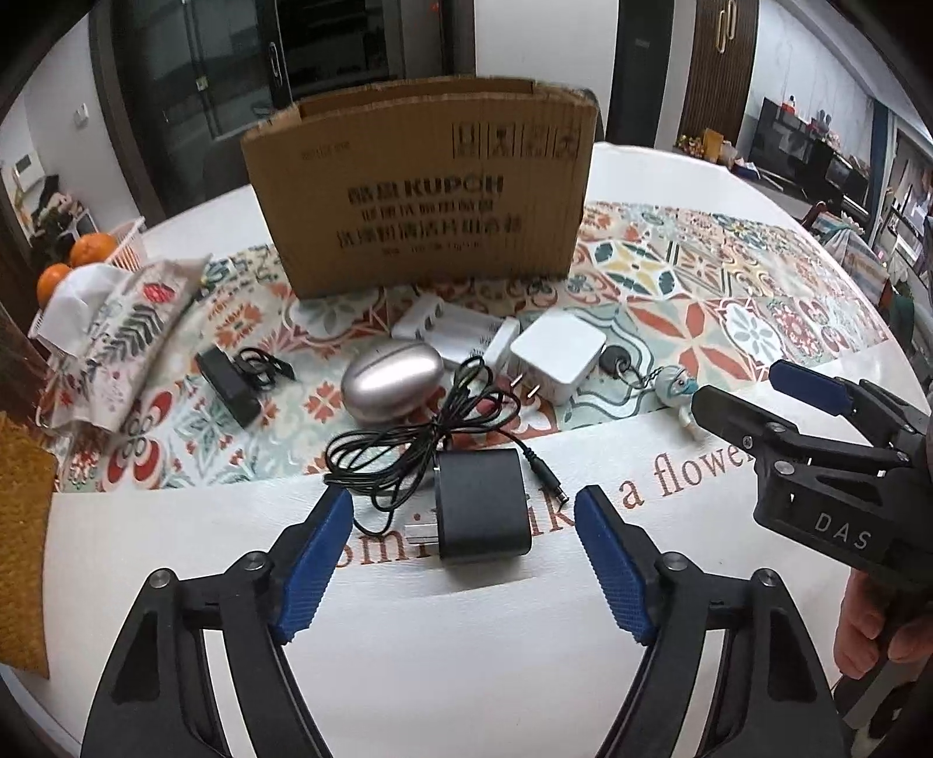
Prompt: Which is closest to the camera between the small black adapter near (481, 501) and the patterned cloth near (721, 295)?
Response: The small black adapter

Prompt: how wide would u say the small black adapter near (481, 501) is
Response: 0.040 m

Prompt: How far is the small black adapter near (481, 501) away from the patterned cloth near (721, 295)?
Response: 0.311 m

